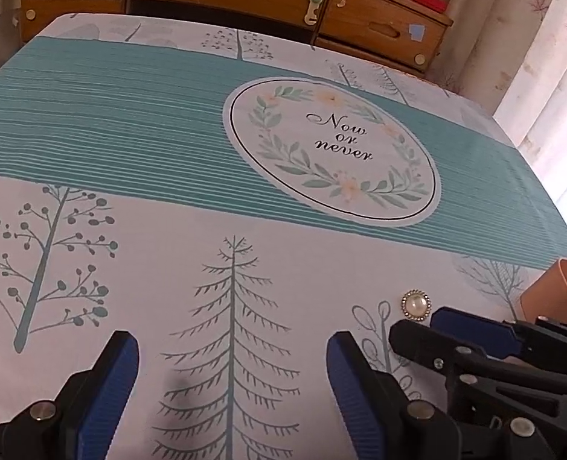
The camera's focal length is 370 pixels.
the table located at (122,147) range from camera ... 231 mm.
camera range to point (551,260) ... 310 mm.
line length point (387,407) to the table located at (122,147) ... 225 mm.
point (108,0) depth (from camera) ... 739 mm.
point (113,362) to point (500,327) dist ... 181 mm.
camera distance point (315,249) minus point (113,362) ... 129 mm.
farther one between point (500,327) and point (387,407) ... Point (500,327).
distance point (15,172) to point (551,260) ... 469 mm.
